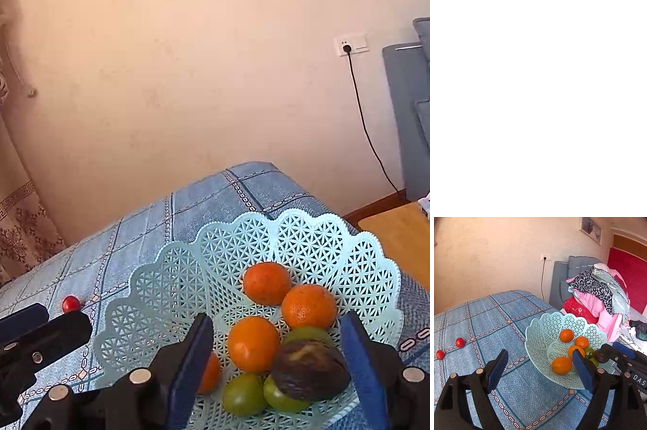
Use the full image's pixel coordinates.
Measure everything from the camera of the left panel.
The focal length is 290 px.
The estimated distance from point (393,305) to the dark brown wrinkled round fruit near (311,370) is 62 mm.
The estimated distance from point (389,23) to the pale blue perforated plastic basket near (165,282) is 1548 mm.
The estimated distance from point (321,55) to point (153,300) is 1269 mm.
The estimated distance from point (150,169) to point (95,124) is 316 mm.
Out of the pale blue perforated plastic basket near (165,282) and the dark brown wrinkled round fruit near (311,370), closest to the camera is the dark brown wrinkled round fruit.
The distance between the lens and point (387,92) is 1185 mm.
